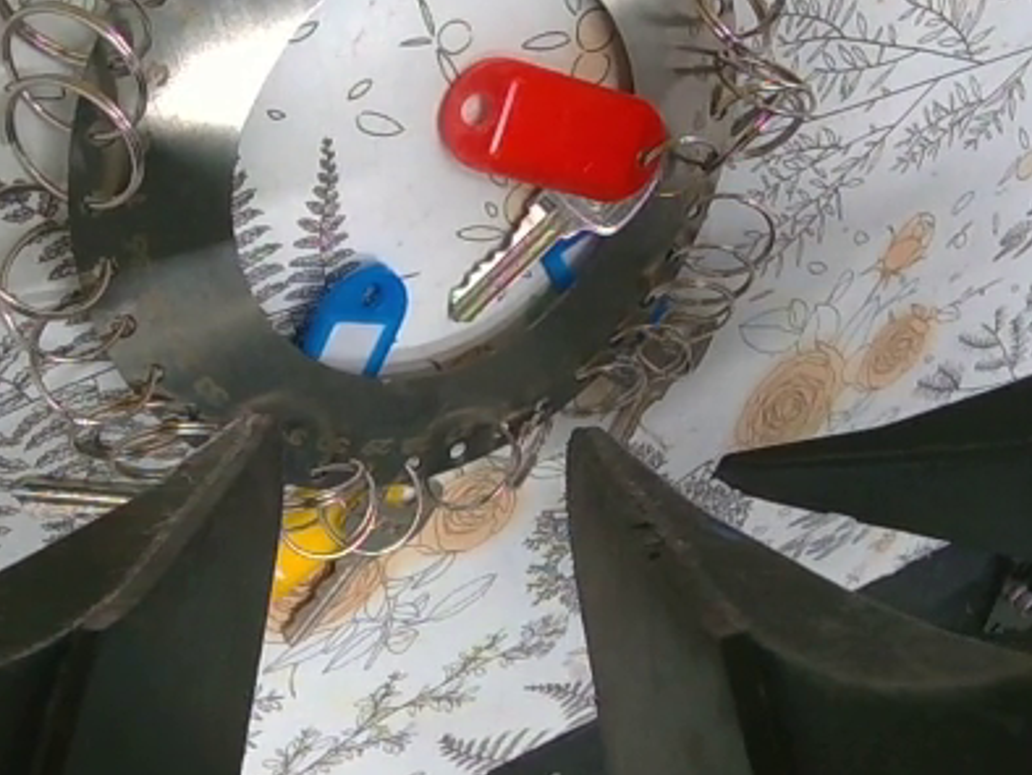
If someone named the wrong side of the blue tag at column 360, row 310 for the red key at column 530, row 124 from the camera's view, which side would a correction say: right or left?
right
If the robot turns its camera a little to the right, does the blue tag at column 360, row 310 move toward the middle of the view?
no
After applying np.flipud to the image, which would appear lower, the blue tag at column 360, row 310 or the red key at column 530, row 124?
the red key
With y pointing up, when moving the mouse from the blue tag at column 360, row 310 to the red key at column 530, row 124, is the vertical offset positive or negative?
positive
